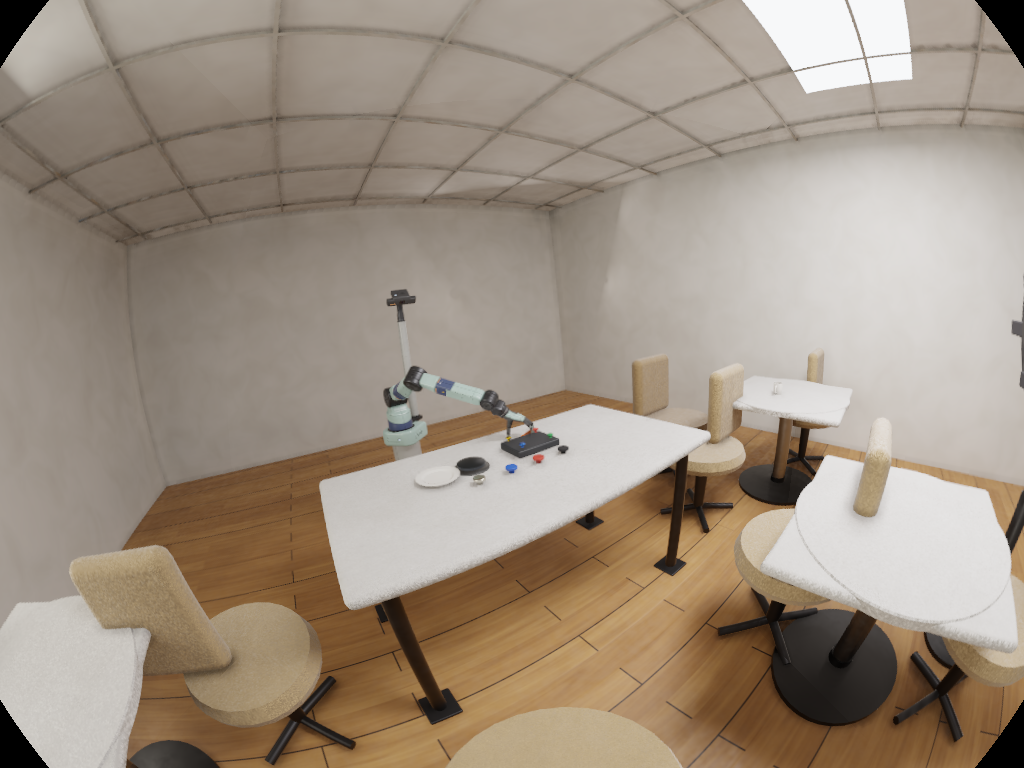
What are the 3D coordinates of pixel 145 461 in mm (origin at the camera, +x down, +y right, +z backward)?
(869, -4110, -2505)

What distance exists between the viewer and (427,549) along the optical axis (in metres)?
0.920

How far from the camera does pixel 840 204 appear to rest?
6.531 feet

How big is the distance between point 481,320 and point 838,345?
14.326 ft

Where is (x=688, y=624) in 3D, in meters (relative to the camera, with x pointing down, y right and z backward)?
(1.088, 0.798, -1.252)

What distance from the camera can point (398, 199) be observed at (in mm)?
3967

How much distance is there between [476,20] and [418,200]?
3188mm

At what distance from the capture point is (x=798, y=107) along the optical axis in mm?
1608

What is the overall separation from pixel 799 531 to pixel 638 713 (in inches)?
33.98

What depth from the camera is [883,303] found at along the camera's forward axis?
188.3 cm

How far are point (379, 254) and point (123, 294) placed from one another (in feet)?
11.041

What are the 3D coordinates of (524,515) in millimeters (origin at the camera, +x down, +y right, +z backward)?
(404, 38, -1063)

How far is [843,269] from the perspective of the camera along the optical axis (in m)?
2.156

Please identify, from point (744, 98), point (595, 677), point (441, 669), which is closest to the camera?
point (595, 677)

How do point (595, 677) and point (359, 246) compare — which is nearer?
point (595, 677)

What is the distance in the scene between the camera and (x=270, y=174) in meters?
2.325

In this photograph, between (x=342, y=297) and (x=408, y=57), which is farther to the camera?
(x=342, y=297)

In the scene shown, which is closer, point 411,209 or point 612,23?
point 612,23

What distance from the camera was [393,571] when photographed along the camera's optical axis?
824 mm

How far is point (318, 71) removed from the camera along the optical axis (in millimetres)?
1303

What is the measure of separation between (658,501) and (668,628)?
1.165 metres

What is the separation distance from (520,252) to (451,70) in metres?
3.643

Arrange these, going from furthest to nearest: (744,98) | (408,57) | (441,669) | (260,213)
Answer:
(260,213), (744,98), (408,57), (441,669)
